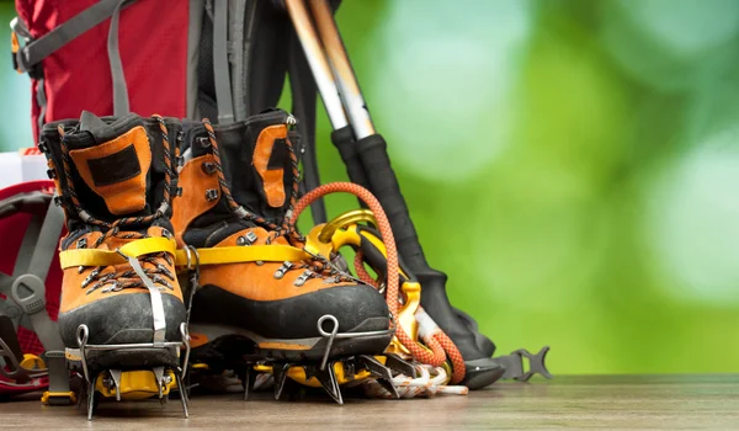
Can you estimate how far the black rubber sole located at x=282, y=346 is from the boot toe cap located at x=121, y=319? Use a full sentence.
Measured in 3D, the distance from the boot toe cap located at x=121, y=319 to the black rubber sole located at x=282, y=346 is 0.19 meters.
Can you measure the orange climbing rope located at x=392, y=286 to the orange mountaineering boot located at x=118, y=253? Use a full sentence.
The actual distance between the orange climbing rope located at x=392, y=286 and the orange mountaineering boot located at x=118, y=253 is close to 0.34 meters.
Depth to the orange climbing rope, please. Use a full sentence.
The orange climbing rope has a depth from the camera of 1.62 meters.
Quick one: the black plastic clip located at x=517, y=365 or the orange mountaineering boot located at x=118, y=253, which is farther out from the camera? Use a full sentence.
As for the orange mountaineering boot located at x=118, y=253 and the black plastic clip located at x=517, y=365, the farther away is the black plastic clip.
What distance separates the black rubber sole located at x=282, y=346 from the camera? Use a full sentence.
The camera sees the black rubber sole located at x=282, y=346 at a depth of 1.45 meters.
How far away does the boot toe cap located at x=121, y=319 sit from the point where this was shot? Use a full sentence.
The distance between the lens and the boot toe cap located at x=121, y=319 is 1.32 meters.
